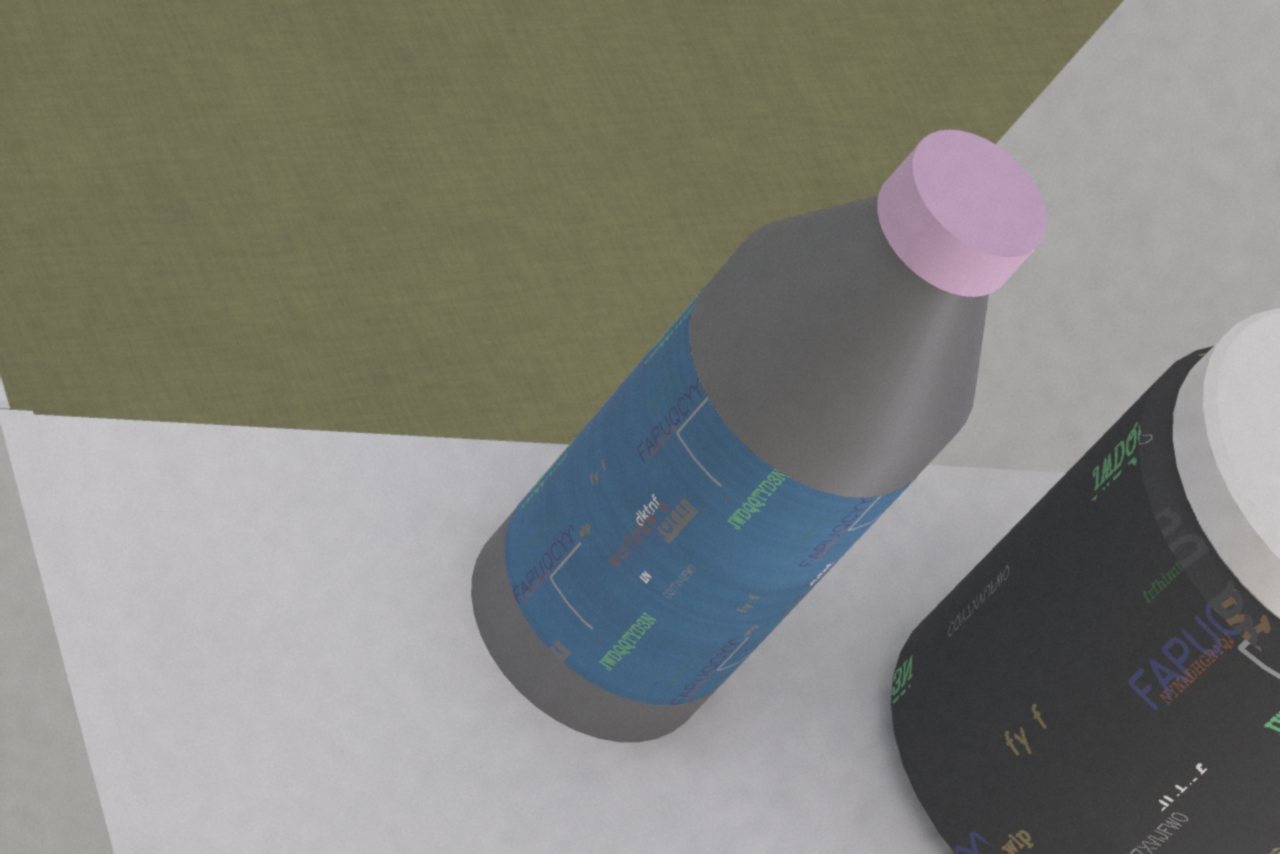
Depth estimate for the bottle at (754, 444), please.
A: 1.70 metres B: 1.04 metres
B
What's the depth to the surface at (424, 426)?
A: 1.20 metres B: 2.07 metres
B
Between the surface at (170, 199) and the surface at (1279, 126), which is further from where the shot was taken?
A: the surface at (170, 199) B: the surface at (1279, 126)
A
